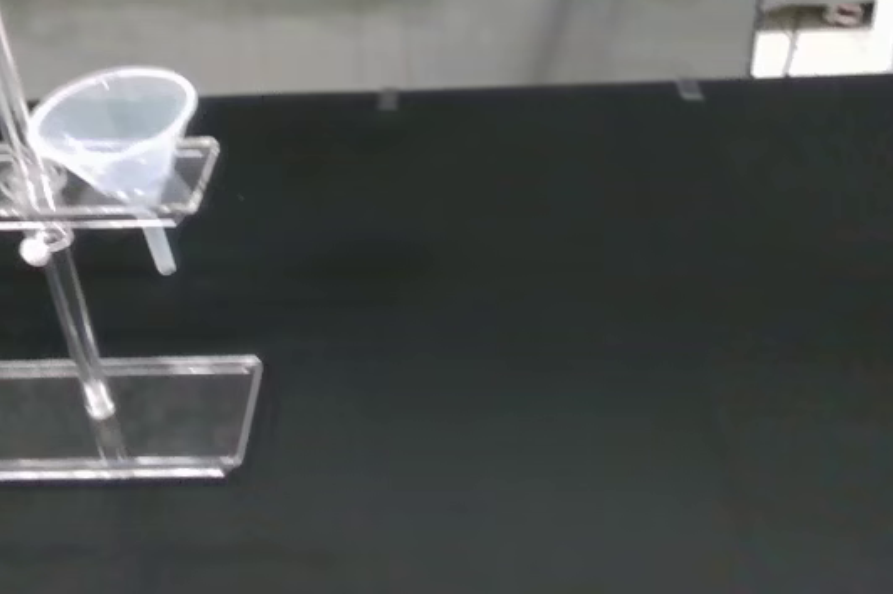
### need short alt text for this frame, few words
Plastic funnel in a clear stand

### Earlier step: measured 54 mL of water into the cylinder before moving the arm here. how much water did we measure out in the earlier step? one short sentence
We measured out 54 mL of water.

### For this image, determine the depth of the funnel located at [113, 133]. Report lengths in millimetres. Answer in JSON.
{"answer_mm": 571}

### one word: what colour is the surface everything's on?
Black

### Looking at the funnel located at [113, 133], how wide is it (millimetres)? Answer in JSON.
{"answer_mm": 75}

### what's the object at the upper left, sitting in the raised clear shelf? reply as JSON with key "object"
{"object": "funnel"}

